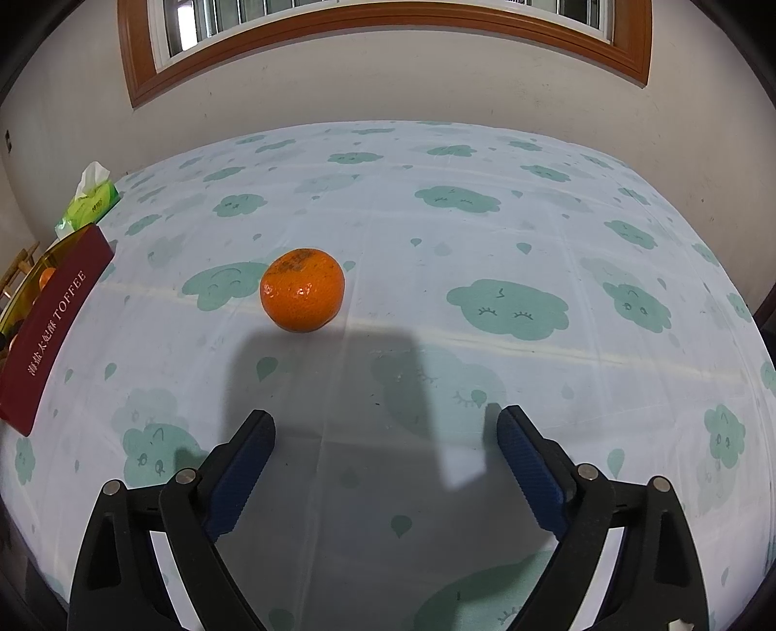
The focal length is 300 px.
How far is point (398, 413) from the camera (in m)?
0.120
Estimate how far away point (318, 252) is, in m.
0.141
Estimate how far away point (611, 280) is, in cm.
16.7
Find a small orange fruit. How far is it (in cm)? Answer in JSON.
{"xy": [303, 286], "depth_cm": 12.9}
